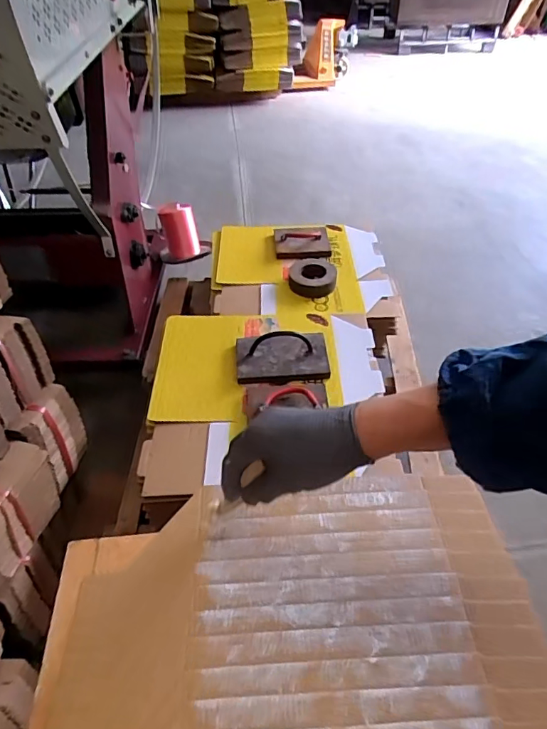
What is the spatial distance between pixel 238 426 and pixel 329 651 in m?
0.753

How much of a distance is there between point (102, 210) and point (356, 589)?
152.3cm

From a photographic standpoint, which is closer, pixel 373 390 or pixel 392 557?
pixel 392 557

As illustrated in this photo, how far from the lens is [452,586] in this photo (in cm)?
45.7

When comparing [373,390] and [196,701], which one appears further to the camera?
[373,390]

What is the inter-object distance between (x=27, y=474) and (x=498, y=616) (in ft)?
3.080

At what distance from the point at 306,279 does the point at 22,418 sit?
92.0 cm

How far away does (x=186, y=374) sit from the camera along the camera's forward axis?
1.254 meters

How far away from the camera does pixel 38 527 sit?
1.072 meters

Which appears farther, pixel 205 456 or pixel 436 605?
pixel 205 456

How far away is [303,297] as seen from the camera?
1548 mm

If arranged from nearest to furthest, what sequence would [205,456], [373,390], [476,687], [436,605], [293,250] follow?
1. [476,687]
2. [436,605]
3. [205,456]
4. [373,390]
5. [293,250]

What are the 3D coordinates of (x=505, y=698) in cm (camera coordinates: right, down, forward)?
(19.1, 27.5, 38.9)

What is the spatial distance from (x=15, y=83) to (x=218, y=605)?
110.0 cm

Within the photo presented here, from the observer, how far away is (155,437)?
113.5 centimetres

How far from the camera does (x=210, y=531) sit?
1.670 feet

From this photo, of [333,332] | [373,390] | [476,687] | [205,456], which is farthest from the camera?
[333,332]

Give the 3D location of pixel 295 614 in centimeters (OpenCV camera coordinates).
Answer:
(2.1, 23.3, 44.2)

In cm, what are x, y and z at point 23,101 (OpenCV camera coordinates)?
(-54.3, -57.3, 102.4)

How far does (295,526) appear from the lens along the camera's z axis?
0.512 metres

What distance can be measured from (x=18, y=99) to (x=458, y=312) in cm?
185.7

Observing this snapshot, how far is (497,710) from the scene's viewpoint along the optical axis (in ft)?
1.259

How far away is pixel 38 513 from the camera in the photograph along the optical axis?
106.1 centimetres
